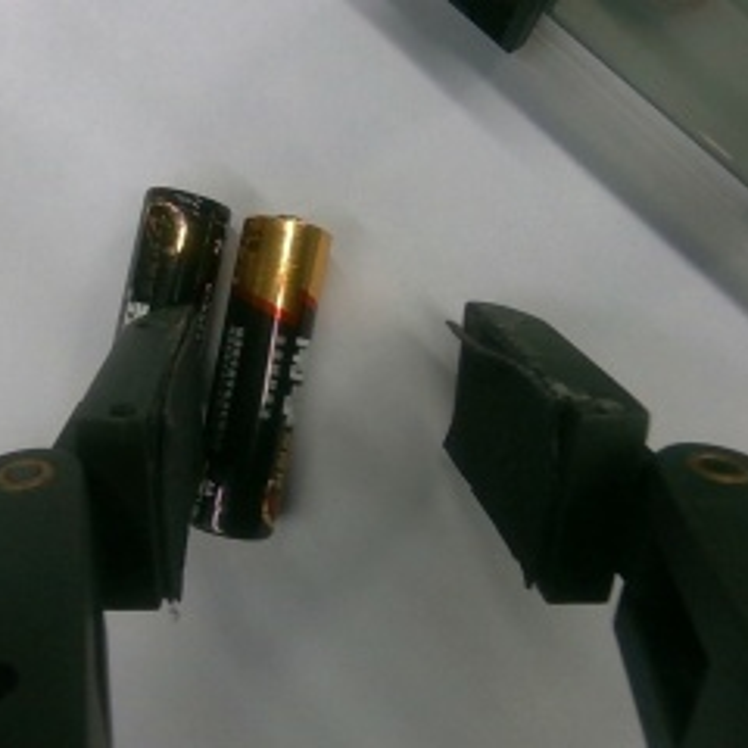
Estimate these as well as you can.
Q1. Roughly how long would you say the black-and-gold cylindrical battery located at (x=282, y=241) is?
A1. 4.7 centimetres.

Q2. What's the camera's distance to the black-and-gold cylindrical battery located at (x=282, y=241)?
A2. 10.3 centimetres.

